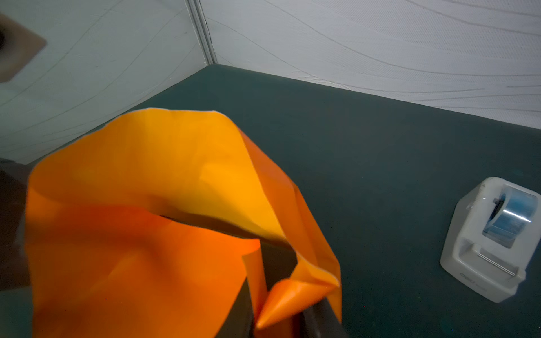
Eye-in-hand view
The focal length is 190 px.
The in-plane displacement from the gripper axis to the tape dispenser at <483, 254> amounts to 20.9cm right and 7.2cm down.
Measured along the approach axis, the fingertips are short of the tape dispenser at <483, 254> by 7.1cm.
